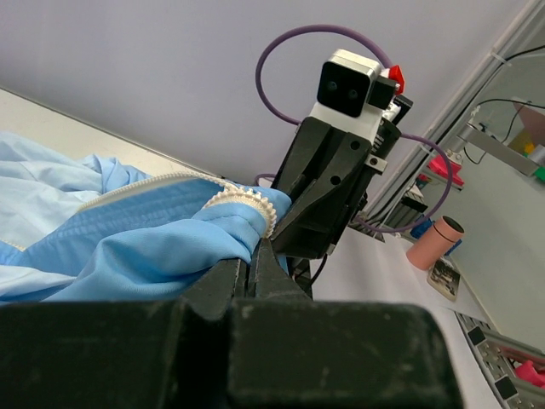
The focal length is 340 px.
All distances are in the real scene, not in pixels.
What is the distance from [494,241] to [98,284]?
2.707 meters

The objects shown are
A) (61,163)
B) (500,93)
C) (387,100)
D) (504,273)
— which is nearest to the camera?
(387,100)

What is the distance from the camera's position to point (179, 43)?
637 mm

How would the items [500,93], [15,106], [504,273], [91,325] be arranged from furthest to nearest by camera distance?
[504,273]
[500,93]
[15,106]
[91,325]

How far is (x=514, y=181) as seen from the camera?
2.309m

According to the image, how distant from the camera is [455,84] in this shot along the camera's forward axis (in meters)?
0.672

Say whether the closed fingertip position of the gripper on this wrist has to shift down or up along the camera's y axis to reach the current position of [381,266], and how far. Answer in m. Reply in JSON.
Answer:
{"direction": "down", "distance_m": 0.115}

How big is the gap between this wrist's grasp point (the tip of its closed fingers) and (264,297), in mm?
68

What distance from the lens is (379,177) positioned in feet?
2.604

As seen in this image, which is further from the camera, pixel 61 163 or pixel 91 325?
pixel 61 163

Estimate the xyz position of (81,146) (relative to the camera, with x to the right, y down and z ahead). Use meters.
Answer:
(-0.332, -0.109, 0.596)

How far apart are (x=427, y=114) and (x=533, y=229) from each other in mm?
1963

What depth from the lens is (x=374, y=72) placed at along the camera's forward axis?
0.252 meters

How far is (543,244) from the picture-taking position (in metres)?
2.005

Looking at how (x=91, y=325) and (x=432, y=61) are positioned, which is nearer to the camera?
(x=91, y=325)

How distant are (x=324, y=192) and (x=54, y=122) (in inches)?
23.46

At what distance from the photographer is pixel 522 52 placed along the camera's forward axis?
0.615 meters

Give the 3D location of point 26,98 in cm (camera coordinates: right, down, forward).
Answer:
(-48.5, -22.2, 67.0)

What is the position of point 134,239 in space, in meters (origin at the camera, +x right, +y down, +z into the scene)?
(-0.045, 0.011, 0.113)

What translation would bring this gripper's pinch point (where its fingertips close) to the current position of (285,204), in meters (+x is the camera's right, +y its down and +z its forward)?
(0.018, -0.019, 0.075)

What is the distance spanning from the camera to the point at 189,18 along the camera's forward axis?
2.016 feet

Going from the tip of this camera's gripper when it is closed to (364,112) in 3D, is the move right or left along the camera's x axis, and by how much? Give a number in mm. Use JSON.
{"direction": "right", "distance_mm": 87}

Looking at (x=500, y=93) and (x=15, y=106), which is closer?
(x=15, y=106)

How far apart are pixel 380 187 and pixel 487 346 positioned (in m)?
0.395

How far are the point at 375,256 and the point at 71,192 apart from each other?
628mm

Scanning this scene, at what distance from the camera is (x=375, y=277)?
704 millimetres

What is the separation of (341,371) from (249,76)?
69.8 centimetres
